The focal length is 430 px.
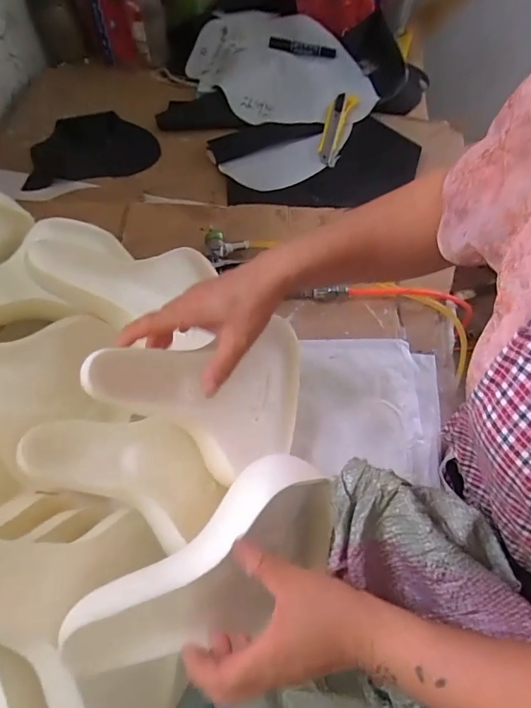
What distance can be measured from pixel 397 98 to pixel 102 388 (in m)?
0.886

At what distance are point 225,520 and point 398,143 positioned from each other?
0.748m

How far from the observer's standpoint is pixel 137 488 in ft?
1.322

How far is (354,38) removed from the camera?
906 millimetres

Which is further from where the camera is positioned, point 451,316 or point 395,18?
point 395,18

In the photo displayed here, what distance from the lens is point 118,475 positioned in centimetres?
39.1

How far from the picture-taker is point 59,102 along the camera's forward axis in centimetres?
89.7

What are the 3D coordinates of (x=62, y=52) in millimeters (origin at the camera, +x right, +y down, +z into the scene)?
(-428, -635, 917)

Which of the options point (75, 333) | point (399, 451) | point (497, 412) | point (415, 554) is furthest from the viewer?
point (399, 451)

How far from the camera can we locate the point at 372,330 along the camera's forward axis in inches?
25.17

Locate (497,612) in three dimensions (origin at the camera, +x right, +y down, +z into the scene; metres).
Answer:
(0.178, 0.198, 0.333)

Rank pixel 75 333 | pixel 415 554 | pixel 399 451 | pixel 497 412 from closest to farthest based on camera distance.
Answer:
pixel 497 412 < pixel 415 554 < pixel 75 333 < pixel 399 451

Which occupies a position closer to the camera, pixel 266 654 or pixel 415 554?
pixel 266 654

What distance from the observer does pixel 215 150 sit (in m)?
0.786

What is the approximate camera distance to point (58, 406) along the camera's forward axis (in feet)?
1.557

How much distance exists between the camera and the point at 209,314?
36.9 cm

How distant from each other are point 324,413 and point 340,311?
15.8 centimetres

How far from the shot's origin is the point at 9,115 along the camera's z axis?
876 millimetres

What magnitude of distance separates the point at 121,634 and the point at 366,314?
1.618 ft

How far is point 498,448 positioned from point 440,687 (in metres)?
0.155

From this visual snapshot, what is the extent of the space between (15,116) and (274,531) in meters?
0.951

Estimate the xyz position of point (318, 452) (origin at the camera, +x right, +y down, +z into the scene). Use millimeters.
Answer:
(69, 128, 567)

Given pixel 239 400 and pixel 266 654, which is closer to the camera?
pixel 266 654
